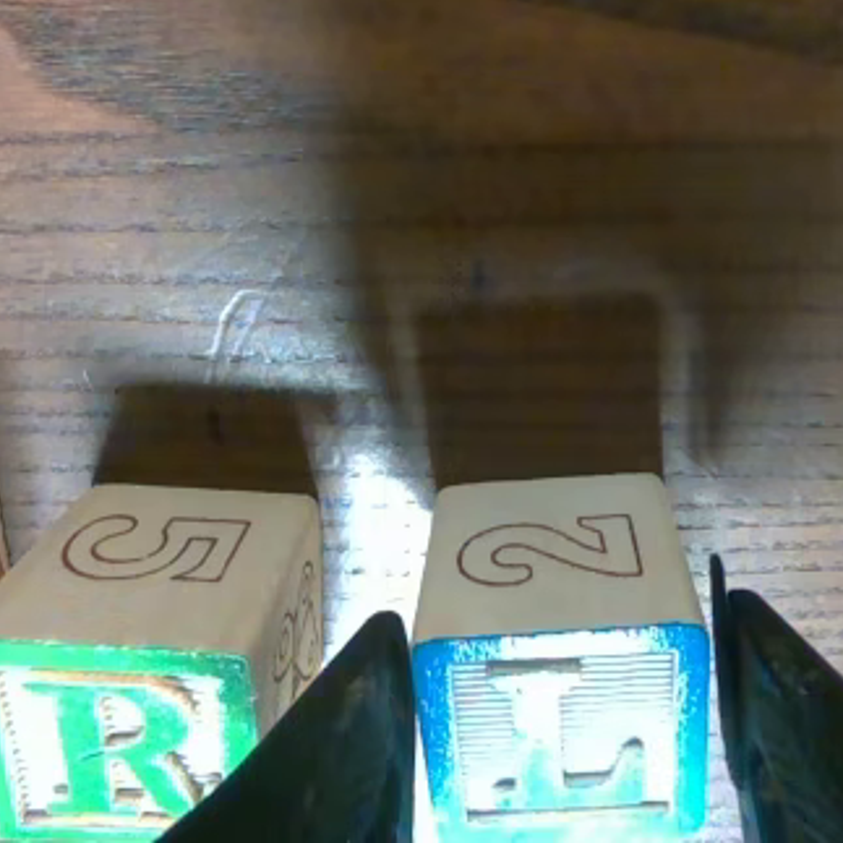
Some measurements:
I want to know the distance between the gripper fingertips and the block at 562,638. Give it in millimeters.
15 mm
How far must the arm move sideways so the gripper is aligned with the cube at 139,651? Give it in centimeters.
3.9 cm left
